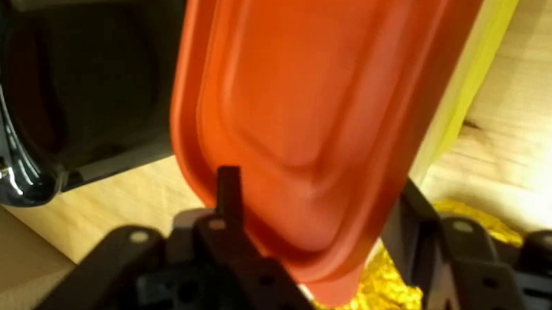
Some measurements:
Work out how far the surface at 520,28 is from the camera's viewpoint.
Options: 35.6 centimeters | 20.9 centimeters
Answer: 20.9 centimeters
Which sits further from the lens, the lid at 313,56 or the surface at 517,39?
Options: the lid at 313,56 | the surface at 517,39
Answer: the surface at 517,39
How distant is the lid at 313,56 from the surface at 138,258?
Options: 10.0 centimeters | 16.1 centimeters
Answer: 10.0 centimeters
